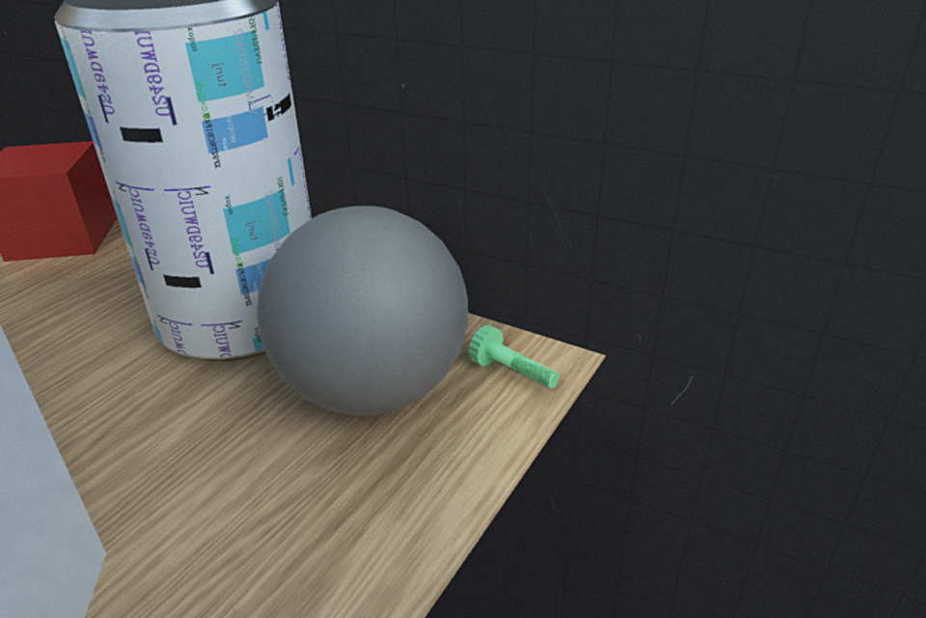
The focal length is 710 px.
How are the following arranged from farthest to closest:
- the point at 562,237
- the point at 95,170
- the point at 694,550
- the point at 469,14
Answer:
the point at 694,550 > the point at 562,237 > the point at 469,14 > the point at 95,170

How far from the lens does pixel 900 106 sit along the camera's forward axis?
0.301 metres

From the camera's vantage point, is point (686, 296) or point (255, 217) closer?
point (255, 217)

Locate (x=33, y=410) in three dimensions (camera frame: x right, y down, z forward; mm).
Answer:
(-97, 23, 160)

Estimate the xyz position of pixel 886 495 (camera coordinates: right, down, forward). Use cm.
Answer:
(23.8, 10.5, 39.7)

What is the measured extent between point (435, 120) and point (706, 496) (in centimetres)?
29.4

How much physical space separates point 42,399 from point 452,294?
152 millimetres

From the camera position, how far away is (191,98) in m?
0.206

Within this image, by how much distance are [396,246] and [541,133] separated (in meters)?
0.209

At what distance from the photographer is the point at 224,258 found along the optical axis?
0.772 feet

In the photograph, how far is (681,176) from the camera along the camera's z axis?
36.1 cm

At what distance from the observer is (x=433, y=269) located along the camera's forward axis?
20.7cm

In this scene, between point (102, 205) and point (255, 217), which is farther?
point (102, 205)

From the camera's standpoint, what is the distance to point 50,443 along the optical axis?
166 millimetres

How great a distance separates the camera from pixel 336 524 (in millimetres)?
197

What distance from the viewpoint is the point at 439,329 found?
206 mm

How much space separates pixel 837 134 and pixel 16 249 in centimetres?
38.0
